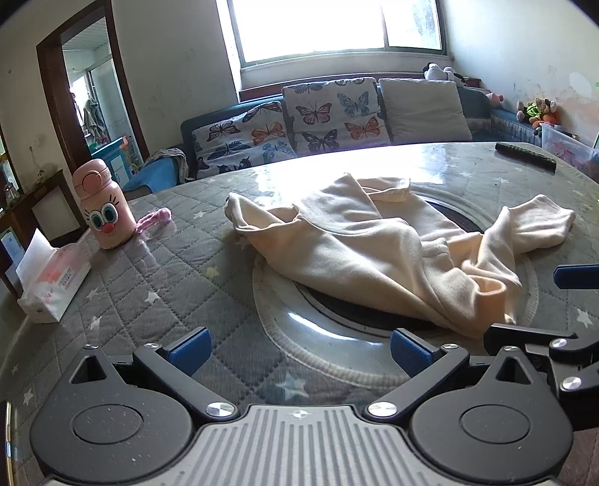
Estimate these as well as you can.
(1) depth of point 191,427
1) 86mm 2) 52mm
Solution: 2
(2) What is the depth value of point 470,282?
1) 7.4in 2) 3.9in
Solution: 1
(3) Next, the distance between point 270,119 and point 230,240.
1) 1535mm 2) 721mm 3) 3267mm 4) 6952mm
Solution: 1
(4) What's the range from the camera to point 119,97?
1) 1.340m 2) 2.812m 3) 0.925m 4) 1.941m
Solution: 2
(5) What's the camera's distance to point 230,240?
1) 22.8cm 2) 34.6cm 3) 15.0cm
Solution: 2
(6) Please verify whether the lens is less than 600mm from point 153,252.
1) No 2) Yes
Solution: 2
